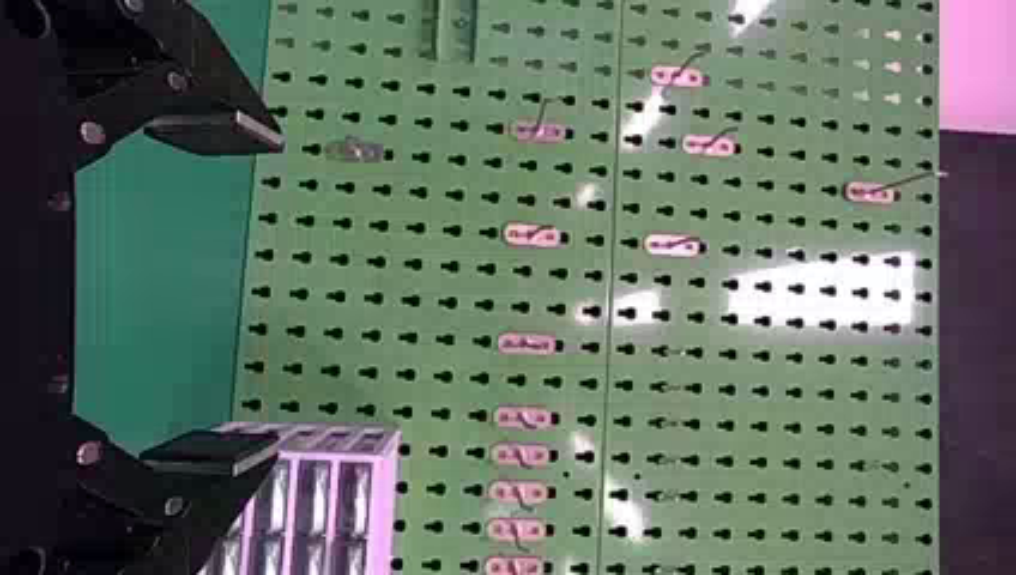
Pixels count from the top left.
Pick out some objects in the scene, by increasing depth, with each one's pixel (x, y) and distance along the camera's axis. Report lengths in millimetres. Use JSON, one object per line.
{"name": "pink drawer organizer", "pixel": [327, 506], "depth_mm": 520}
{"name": "pink pegboard hook", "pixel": [513, 530], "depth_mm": 682}
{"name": "pink pegboard hook", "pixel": [528, 494], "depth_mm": 686}
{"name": "pink pegboard hook", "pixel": [504, 454], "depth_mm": 689}
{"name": "pink pegboard hook", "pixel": [506, 418], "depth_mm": 694}
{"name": "pink pegboard hook", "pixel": [509, 343], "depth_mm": 703}
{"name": "pink pegboard hook", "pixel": [513, 233], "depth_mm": 706}
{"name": "green pegboard", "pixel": [612, 288], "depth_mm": 713}
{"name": "pink pegboard hook", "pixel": [537, 132], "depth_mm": 720}
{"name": "pink pegboard hook", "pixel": [660, 245], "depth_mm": 722}
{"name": "pink pegboard hook", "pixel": [720, 144], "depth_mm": 739}
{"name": "pink pegboard hook", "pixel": [684, 75], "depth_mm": 742}
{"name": "pink pegboard hook", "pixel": [861, 192], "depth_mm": 747}

